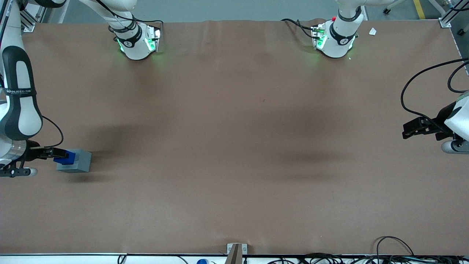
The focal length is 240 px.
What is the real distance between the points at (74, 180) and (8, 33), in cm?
65.7
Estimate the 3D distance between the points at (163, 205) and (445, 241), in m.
1.141
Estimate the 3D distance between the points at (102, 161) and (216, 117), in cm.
55.7
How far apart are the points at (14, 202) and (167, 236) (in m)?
0.688
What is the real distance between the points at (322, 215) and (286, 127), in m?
0.412
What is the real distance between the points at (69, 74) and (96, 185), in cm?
63.6
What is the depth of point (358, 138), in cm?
111.5
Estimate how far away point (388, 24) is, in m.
1.349
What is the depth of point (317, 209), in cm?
101.1
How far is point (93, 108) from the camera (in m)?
1.199
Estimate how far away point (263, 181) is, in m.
1.059
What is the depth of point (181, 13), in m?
2.491
